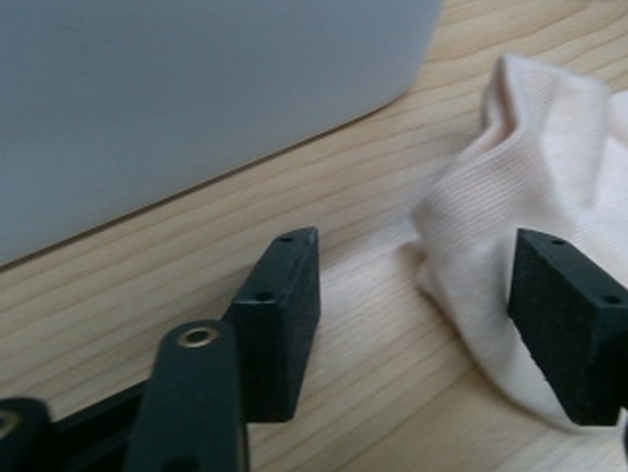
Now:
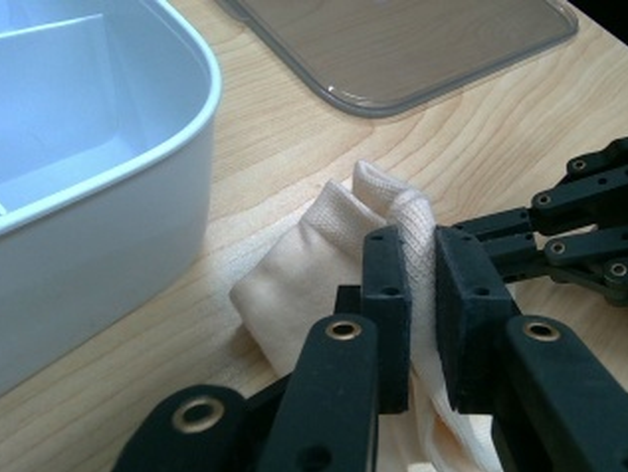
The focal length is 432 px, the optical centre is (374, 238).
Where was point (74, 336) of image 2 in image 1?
[302, 123]
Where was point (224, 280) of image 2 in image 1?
[429, 118]
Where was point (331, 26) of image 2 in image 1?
out of view
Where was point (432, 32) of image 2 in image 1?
out of view
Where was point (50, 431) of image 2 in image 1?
[273, 213]
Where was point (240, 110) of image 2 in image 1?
out of view
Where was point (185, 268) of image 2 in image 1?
[399, 92]
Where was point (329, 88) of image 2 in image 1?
out of view
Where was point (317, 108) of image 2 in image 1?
out of view
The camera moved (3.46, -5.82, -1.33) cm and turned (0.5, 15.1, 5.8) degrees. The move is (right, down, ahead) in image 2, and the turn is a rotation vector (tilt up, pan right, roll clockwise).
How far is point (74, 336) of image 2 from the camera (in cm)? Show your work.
Match in image 1: (302, 123)
Lens distortion: small
Without the rotation = (302, 123) rotated by (-0.5, -15.1, -5.8) degrees = (164, 132)
Parallax in y = 132 - 336 = -204 px
Pixels from centre = 132 - 238 = -106 px
Depth = (focal length * move down - pixels from centre * move ahead) / parallax = (432 * (-5.82) - (-106) * (-1.33)) / (-204) = (-2514.24 - 140.98) / (-204) = -2655.22 / (-204) = 13.0 cm
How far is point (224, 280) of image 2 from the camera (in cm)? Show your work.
Match in image 1: (429, 118)
Lens distortion: small
Without the rotation = (429, 118) rotated by (-0.5, -15.1, -5.8) degrees = (302, 122)
Parallax in y = 122 - 280 = -158 px
Pixels from centre = 122 - 238 = -116 px
Depth = (focal length * move down - pixels from centre * move ahead) / parallax = (432 * (-5.82) - (-116) * (-1.33)) / (-158) = (-2514.24 - 154.28) / (-158) = -2668.52 / (-158) = 16.9 cm
